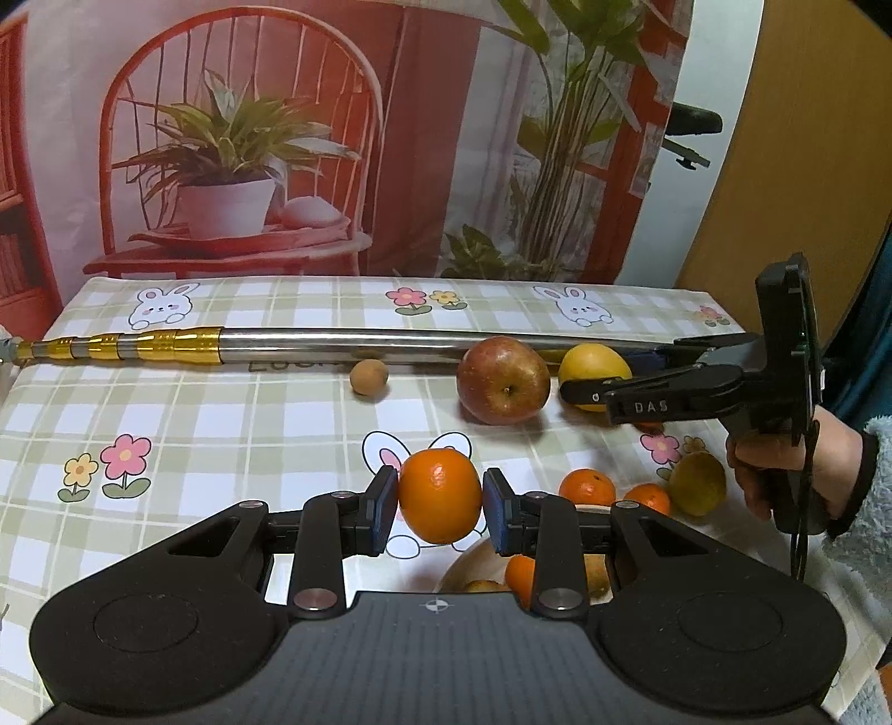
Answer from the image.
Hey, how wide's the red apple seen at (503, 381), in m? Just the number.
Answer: 0.060
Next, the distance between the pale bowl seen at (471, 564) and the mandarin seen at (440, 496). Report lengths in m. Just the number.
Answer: 0.072
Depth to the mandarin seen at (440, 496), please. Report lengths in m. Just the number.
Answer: 0.131
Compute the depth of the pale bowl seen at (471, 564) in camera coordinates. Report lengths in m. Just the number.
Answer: 0.181
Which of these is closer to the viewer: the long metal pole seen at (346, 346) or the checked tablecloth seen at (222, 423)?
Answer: checked tablecloth
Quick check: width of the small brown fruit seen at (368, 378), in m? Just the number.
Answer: 0.026
